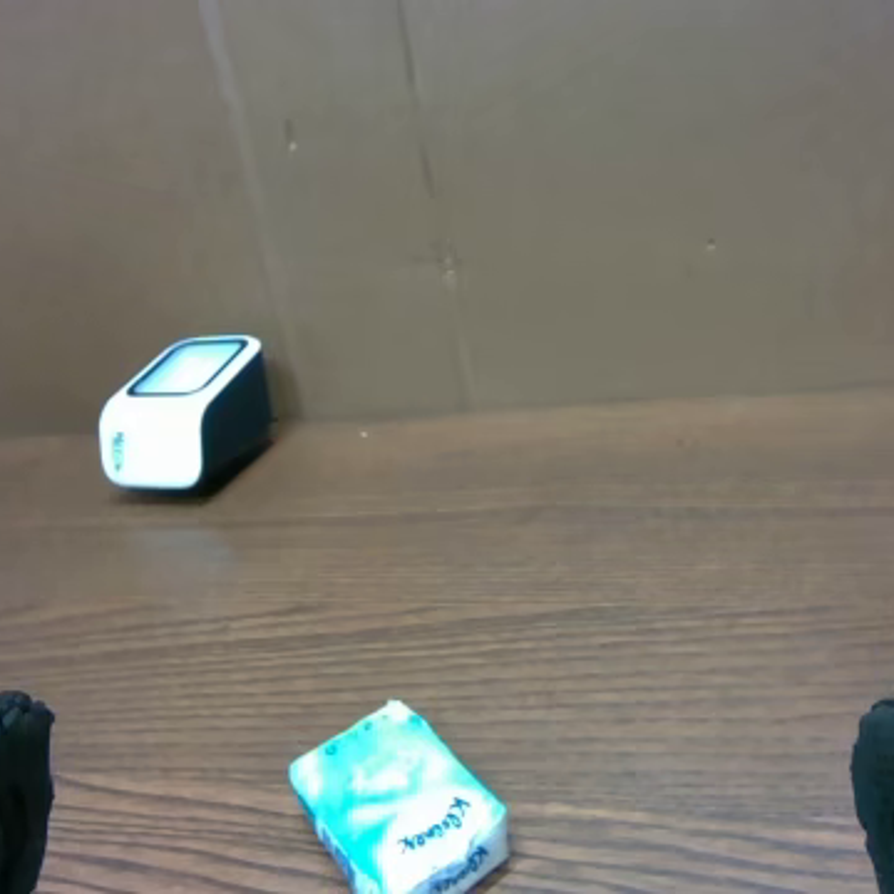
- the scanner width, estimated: 5 inches
